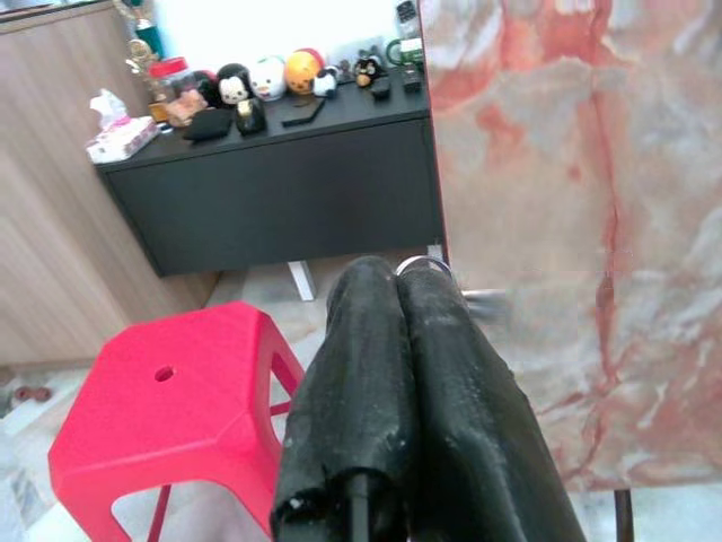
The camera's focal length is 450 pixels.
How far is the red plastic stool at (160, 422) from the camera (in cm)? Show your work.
Physical size ≈ 27.1 cm
Edge pixels: (61, 429), (269, 416)
Size in the image = √((269 − 61)² + (429 − 416)²) = 208 px
Depth = focal length × physical size ÷ size in the image = 450 × 27.1 ÷ 208 = 58.6 cm
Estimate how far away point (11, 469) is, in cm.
104.7
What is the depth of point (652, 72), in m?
0.319
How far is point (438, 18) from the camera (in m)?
0.301
